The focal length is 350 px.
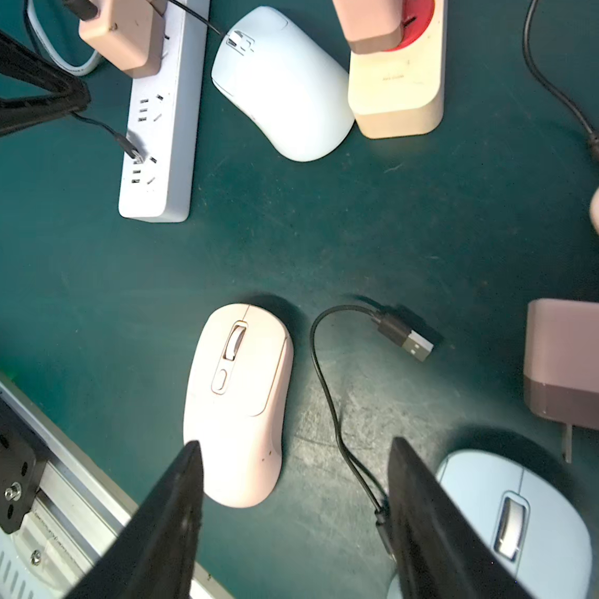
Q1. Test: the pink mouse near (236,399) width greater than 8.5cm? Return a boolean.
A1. False

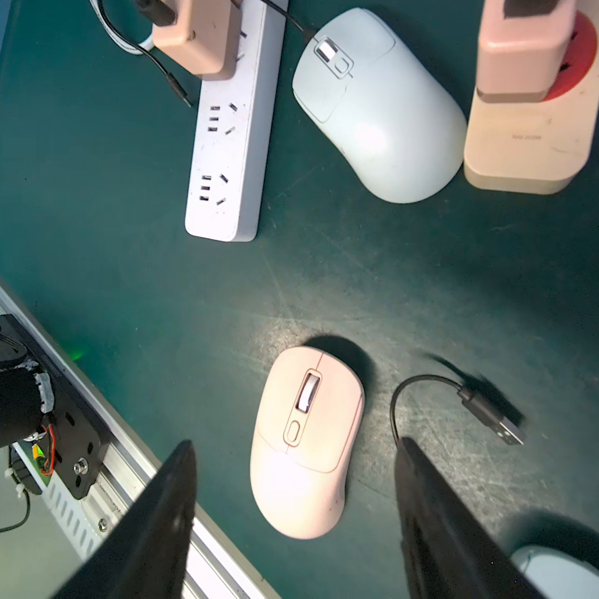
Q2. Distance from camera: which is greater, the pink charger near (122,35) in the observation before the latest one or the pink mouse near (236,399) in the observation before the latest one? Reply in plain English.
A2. It would be the pink charger.

